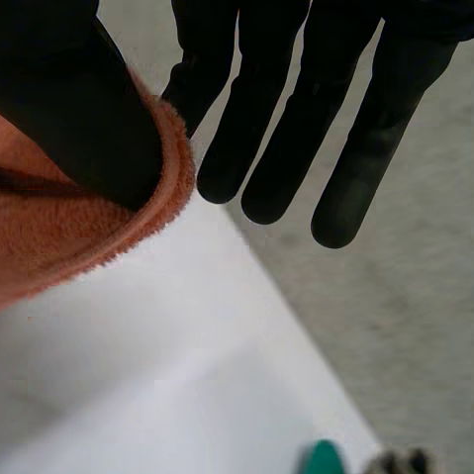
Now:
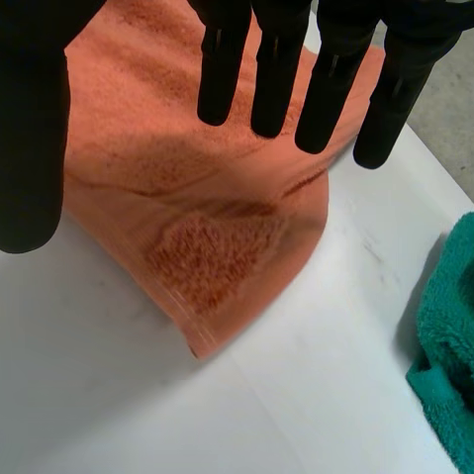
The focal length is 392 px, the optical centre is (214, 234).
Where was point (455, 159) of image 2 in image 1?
[321, 336]
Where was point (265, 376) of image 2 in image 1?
out of view
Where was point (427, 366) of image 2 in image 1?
out of view
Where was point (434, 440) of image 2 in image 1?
out of view
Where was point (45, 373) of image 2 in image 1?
out of view
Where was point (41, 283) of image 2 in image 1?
out of view
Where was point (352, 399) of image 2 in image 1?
out of view
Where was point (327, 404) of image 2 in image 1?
out of view
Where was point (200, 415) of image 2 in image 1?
out of view
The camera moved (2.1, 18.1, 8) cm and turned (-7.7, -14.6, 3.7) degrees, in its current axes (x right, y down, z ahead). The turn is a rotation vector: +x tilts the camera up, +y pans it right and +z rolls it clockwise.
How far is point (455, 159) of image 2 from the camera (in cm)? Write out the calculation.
In image 1: (321, 336)
Lens distortion: small
Without the rotation = (321, 336) rotated by (7.7, 14.6, -3.7) degrees = (440, 278)
Disparity in y = 278 - 159 = 119 px
Pixels from centre = 278 - 234 = 44 px
Depth = (focal length * move down - pixels from centre * move ahead) / disparity = (392 * 18.1 - 44 * 8) / 119 = (7095.2 - 352) / 119 = 6743.2 / 119 = 56.7 cm
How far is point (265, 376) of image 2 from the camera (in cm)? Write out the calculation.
In image 1: out of view, so can't triangulate
Depth by eye: about 15.6 cm
